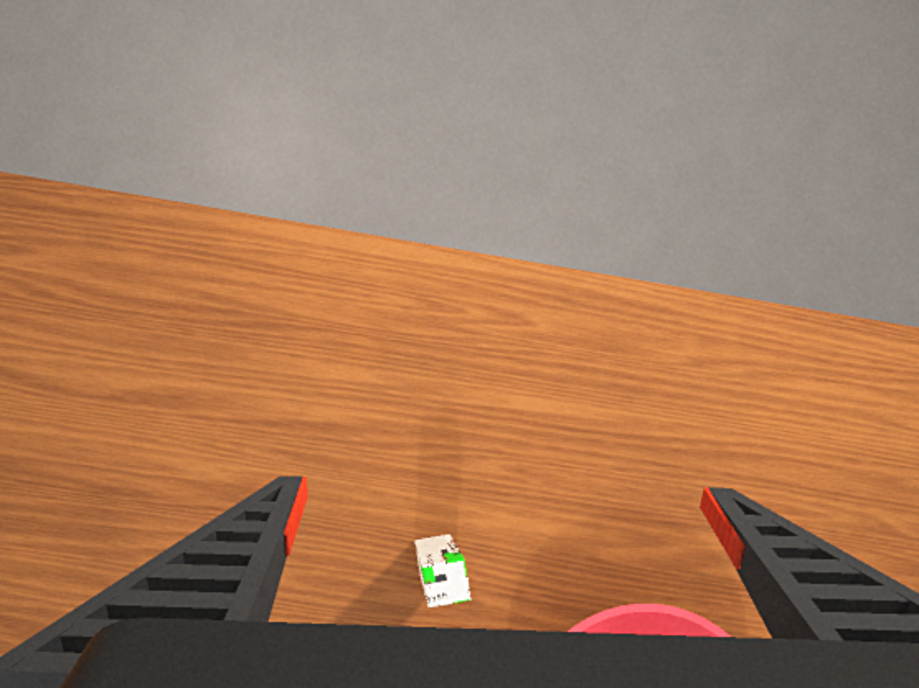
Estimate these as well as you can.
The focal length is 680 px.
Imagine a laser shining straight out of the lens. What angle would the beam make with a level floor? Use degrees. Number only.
81
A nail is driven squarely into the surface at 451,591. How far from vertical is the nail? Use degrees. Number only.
0
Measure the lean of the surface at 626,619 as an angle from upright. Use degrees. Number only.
41
